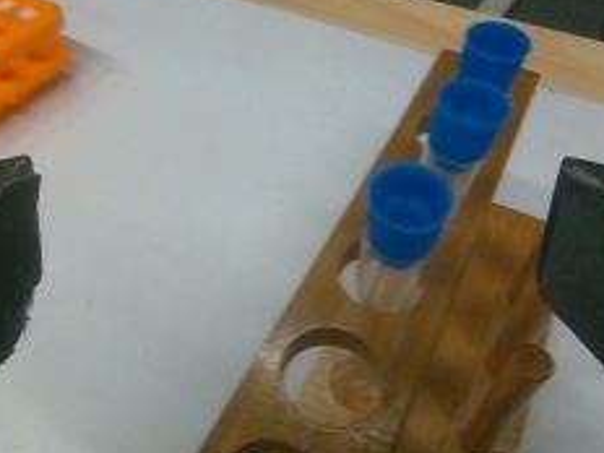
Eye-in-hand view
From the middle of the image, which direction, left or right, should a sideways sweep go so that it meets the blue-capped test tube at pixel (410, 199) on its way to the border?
right
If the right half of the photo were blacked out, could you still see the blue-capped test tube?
no
